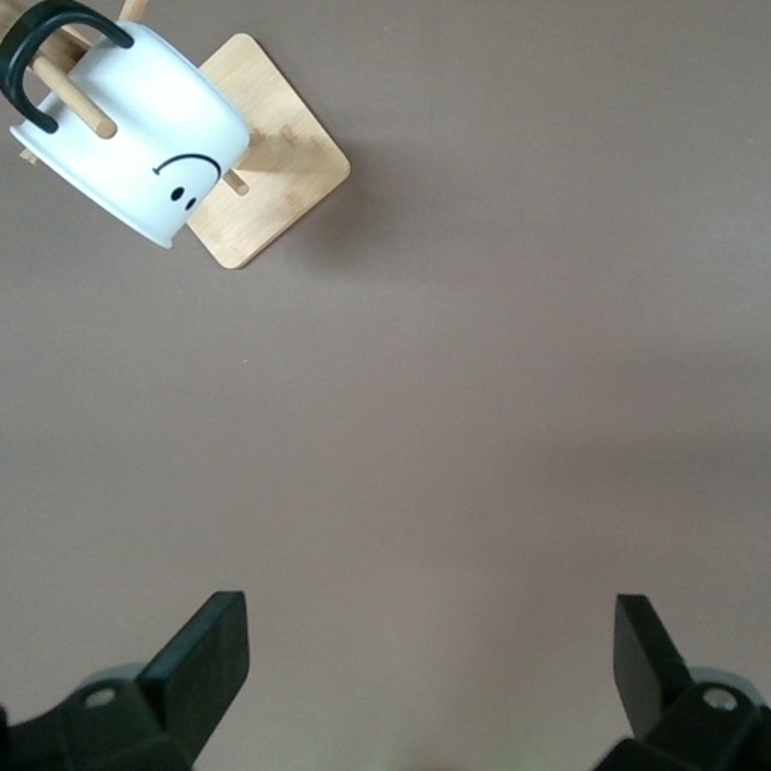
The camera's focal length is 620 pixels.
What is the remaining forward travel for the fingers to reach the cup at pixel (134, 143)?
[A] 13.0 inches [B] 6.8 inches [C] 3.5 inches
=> B
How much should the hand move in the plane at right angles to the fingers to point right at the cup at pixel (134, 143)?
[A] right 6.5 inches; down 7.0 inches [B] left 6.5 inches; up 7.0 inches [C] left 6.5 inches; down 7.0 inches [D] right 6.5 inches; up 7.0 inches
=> B
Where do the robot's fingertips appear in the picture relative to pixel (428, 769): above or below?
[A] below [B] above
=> B
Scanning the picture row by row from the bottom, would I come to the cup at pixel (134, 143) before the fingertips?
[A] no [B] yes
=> A
